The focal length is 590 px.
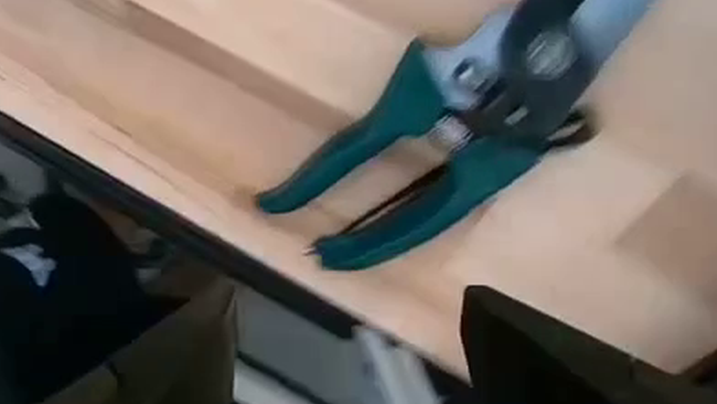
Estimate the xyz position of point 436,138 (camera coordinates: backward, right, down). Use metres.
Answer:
(-0.188, 0.024, -0.020)

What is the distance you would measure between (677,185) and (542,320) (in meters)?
0.117

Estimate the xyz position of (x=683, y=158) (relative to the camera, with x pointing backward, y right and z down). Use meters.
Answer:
(-0.178, 0.092, -0.013)

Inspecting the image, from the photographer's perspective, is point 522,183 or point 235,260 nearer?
point 522,183

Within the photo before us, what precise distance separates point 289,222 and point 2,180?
0.547 feet

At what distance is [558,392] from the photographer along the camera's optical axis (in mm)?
76

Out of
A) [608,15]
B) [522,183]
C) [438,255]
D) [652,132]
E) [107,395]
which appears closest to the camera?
[107,395]

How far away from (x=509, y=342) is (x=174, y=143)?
196 mm

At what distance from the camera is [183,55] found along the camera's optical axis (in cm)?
21.9

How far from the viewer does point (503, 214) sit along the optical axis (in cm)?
21.1

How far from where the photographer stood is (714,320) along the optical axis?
206 mm

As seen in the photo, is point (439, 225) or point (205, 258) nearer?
point (439, 225)

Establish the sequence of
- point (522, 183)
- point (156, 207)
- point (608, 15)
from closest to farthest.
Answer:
1. point (608, 15)
2. point (522, 183)
3. point (156, 207)

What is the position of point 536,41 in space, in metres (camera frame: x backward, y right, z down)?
(-0.161, 0.047, -0.043)

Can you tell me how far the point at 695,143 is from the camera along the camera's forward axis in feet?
0.571

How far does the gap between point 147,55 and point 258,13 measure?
57mm

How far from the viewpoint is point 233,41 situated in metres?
0.207

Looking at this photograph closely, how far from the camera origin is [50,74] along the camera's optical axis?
0.252 m

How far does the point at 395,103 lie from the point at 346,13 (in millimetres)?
32

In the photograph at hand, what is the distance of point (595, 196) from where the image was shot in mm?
195

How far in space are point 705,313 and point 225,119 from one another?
183 mm

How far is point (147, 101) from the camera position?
24.0 cm

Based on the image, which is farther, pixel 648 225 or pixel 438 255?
pixel 438 255
